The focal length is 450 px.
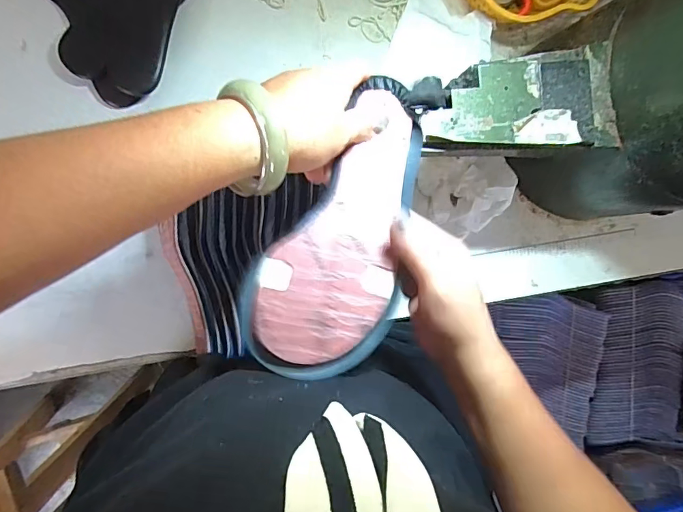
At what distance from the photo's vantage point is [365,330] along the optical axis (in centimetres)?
32.5

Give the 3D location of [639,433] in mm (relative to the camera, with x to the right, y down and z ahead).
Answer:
(744, 443, 1129)

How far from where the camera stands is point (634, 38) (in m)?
0.369

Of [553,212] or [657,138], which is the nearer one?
[657,138]

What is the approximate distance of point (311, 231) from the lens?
0.327 metres

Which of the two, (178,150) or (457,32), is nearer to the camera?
(178,150)

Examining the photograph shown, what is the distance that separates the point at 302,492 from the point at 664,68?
0.383m

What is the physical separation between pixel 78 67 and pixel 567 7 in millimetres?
541

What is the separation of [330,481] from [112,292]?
1.440 feet

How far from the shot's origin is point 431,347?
0.355 m

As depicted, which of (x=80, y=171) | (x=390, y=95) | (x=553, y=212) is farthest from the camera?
(x=553, y=212)

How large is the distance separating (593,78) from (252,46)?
14.25 inches

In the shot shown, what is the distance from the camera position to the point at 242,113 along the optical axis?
265 mm

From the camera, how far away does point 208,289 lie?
1.568 ft

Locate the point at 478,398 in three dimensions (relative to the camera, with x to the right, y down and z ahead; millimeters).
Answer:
(100, 104, 329)

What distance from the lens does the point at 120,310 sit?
0.528m

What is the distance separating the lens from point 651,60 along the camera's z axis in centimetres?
35.2

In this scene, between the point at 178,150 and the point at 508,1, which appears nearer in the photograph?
the point at 178,150

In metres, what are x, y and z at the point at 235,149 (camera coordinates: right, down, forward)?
(-0.060, -0.060, 0.258)

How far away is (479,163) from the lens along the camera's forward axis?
1.825ft

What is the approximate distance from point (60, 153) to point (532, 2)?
0.530 metres

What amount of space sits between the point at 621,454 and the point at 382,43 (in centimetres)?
115.9

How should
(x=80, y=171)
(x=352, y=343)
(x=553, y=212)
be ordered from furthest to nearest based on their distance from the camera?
(x=553, y=212)
(x=352, y=343)
(x=80, y=171)
